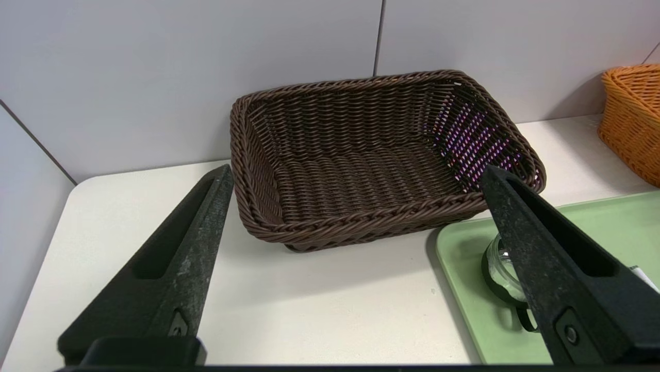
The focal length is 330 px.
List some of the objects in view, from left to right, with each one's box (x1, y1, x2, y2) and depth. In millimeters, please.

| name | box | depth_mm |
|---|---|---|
| dark brown wicker basket | [230, 70, 545, 252] | 443 |
| green tray | [436, 191, 660, 364] | 391 |
| glass jar | [486, 234, 526, 302] | 307 |
| orange wicker basket | [598, 64, 660, 187] | 439 |

